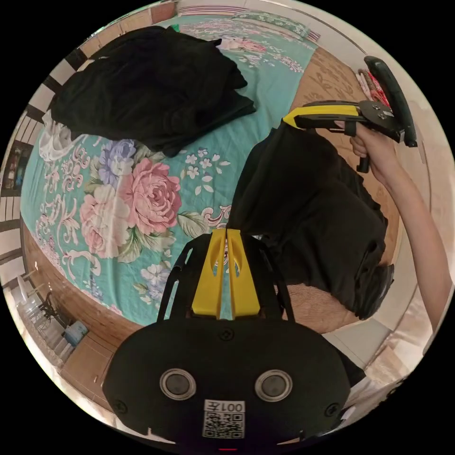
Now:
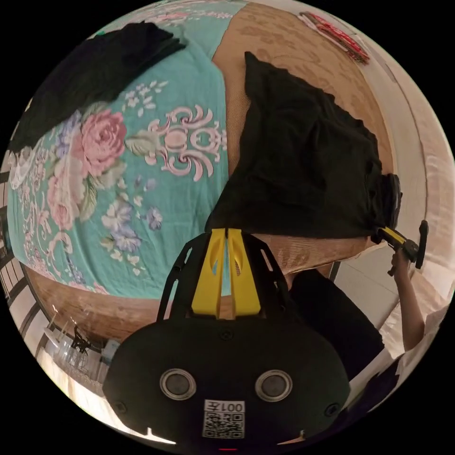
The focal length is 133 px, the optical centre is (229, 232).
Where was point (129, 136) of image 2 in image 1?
[183, 212]
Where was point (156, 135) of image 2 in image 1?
[207, 224]
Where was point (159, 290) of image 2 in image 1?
hidden
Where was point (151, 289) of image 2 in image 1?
hidden
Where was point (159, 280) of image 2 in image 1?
hidden
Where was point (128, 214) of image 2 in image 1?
[168, 278]
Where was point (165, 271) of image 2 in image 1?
hidden
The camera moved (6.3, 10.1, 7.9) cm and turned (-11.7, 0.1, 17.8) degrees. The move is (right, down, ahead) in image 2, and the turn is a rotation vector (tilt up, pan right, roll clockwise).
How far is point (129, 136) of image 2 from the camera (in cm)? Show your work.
In image 1: (183, 212)
Lens distortion: too large to triangulate
Depth ~ 14.5 cm
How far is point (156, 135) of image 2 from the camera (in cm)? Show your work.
In image 1: (207, 224)
Lens distortion: too large to triangulate
Depth ~ 15.7 cm
